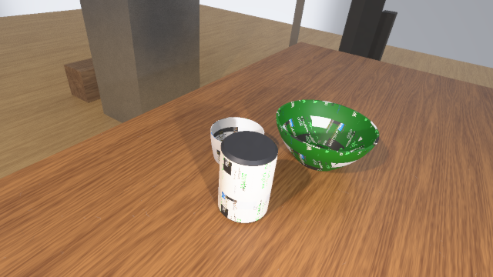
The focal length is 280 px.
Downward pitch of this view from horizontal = 34°
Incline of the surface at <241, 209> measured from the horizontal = 90°
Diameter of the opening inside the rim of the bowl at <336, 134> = 0.17 m
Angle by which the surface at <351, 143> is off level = 54°
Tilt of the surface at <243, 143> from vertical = 90°
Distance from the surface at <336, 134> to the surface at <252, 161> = 0.29 m
